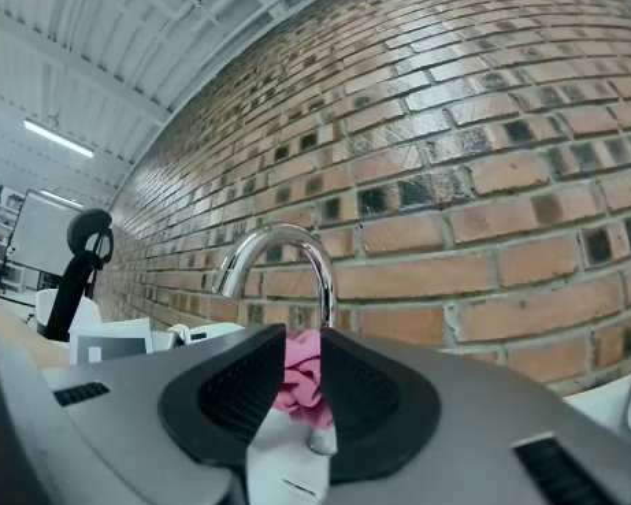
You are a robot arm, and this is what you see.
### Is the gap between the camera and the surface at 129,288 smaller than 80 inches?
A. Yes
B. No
A

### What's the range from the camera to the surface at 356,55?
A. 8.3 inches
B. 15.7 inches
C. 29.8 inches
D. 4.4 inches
B

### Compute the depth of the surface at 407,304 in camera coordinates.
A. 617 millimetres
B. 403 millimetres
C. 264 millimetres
C

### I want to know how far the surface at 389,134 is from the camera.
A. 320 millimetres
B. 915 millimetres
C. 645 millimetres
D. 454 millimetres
A

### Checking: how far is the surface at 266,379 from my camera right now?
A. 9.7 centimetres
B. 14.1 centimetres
A

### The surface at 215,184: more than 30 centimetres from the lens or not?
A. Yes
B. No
A

